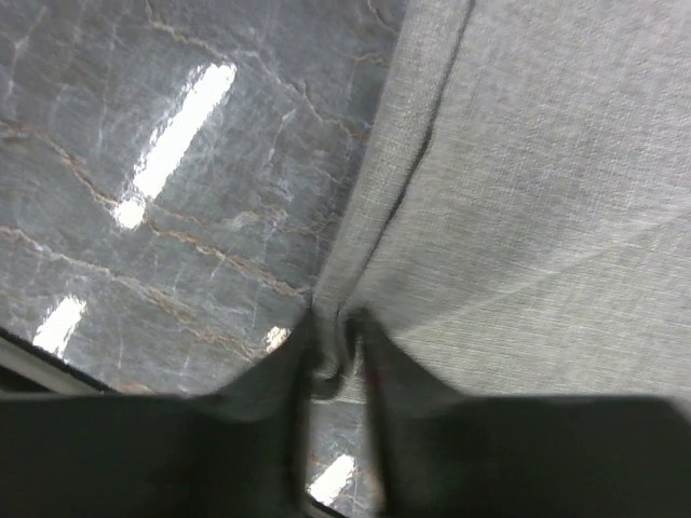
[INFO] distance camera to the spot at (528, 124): 12.8 cm.
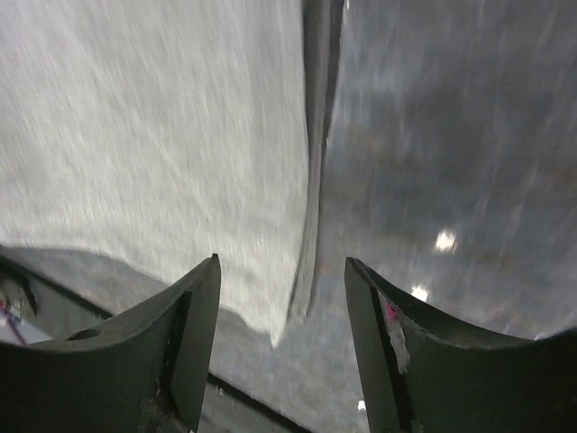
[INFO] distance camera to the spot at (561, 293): 14.1 cm.
